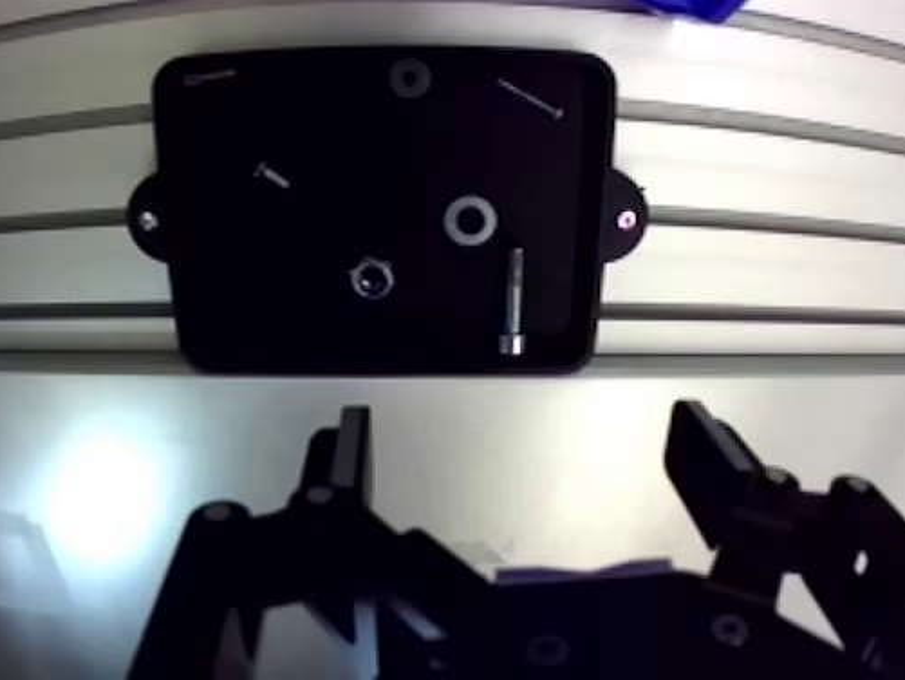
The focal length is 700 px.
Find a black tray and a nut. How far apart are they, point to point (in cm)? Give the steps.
Black tray: pixel (237, 272), depth ≈ 31.4 cm
Nut: pixel (369, 277), depth ≈ 31.7 cm
Offset across the image ≈ 6.1 cm
Depth offset = 31.7 - 31.4 = 0.3 cm
Straight-line distance = √(offset across the image² + depth offset²) = √(6.1² + 0.3²) = 6.1 cm
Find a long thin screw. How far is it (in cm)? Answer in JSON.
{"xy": [533, 98], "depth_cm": 28.3}
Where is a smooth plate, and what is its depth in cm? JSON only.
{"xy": [91, 491], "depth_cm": 37.9}
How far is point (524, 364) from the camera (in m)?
0.33
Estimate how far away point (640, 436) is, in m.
0.35
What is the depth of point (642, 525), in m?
0.38
